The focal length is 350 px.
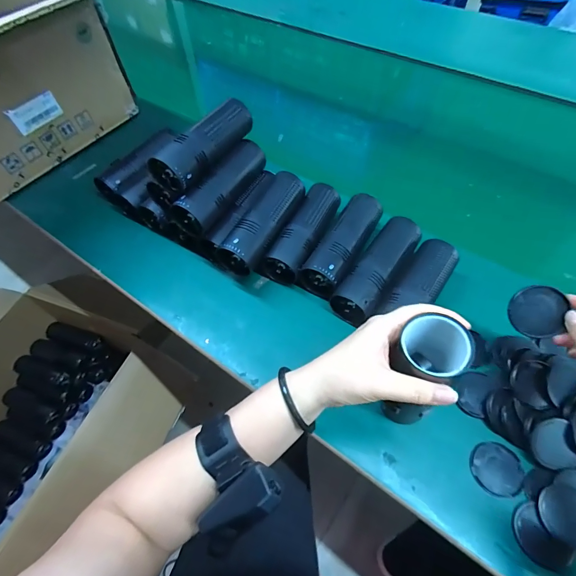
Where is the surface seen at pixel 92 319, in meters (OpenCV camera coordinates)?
(-0.568, 0.092, 1.010)

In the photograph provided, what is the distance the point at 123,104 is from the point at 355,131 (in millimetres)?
1543

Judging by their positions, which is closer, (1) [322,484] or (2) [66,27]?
(2) [66,27]

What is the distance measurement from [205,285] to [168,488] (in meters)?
0.30

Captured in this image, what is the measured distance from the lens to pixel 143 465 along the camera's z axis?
30.5 cm

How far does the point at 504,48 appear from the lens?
1295mm

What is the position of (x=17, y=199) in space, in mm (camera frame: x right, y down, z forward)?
(-492, -162, 634)

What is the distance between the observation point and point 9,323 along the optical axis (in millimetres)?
910

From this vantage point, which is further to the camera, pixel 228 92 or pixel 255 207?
pixel 228 92

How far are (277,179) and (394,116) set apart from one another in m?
1.66

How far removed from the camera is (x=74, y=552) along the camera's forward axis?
0.24m

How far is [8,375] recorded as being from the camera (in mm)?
967

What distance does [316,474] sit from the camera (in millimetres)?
963

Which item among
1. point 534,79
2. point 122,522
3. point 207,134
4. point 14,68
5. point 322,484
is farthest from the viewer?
point 534,79

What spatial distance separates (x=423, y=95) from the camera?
1.70 meters

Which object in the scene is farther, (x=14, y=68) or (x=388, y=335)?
(x=14, y=68)

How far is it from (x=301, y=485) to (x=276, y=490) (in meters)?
0.37

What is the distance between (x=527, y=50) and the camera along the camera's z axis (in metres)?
1.28

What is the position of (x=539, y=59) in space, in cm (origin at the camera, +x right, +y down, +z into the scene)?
(94.8, -85.9, 131.8)

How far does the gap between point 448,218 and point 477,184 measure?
194 mm

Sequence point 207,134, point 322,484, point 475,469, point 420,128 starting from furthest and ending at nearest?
point 420,128 > point 322,484 > point 207,134 > point 475,469

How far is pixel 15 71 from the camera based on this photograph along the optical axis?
55.6 centimetres

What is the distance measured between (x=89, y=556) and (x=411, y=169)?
190.3cm
